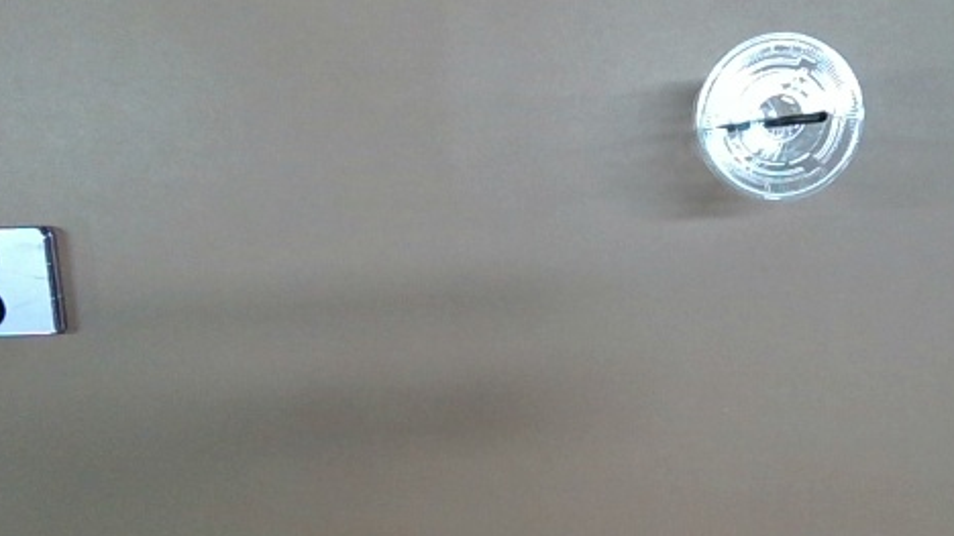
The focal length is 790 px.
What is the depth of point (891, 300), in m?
0.61
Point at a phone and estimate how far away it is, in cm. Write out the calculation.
Position in the image: (9, 270)
Opposite edges: (6, 229), (10, 335)
Span in pixels = √((10 − 6)² + (335 − 229)²) = 106 px
Real span ≈ 8.5 cm
Depth = focal length × real span ÷ span in pixels = 790 × 8.5 ÷ 106 = 63.3 cm
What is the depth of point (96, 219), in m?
0.62
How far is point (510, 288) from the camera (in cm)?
62.0
